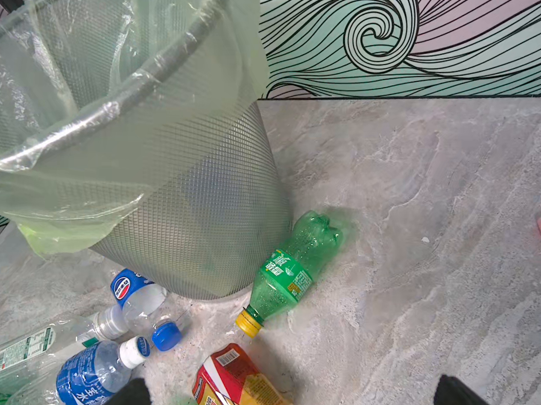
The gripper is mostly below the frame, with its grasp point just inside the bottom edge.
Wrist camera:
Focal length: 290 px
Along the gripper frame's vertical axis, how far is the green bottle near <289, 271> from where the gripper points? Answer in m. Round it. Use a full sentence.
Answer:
For the arm to point straight at the green bottle near <289, 271>, its up/down shift in the gripper's own frame is 0.10 meters down.
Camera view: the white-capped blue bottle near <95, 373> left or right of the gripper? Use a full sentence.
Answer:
Relative to the end effector, the white-capped blue bottle near <95, 373> falls on the left.
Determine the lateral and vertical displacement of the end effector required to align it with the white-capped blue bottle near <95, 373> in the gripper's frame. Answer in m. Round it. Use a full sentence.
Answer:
The sideways and vertical offset from the gripper's axis to the white-capped blue bottle near <95, 373> is 0.22 meters left and 0.20 meters down.
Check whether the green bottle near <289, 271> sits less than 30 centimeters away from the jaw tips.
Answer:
Yes.
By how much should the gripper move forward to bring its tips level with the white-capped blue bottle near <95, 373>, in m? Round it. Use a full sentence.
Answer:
Along the gripper's pointing direction, the white-capped blue bottle near <95, 373> lies ahead of the fingertips by 0.16 meters.
